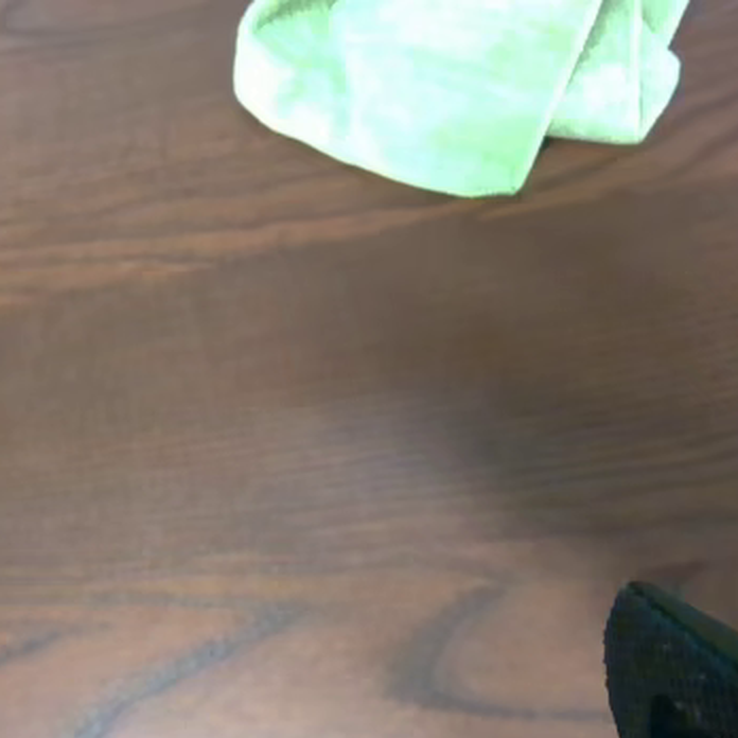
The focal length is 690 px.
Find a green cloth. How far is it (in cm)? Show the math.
Pixel: (427, 85)
Edges: (238, 98), (669, 98)
Size in pixels = 669 − 238 = 431 px
Actual size ≈ 22.5 cm
Distance from the camera = focal length × actual size / size in pixels = 690 × 22.5 / 431 = 36.0 cm
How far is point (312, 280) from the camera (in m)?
0.354
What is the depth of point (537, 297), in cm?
32.6
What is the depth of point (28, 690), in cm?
29.9
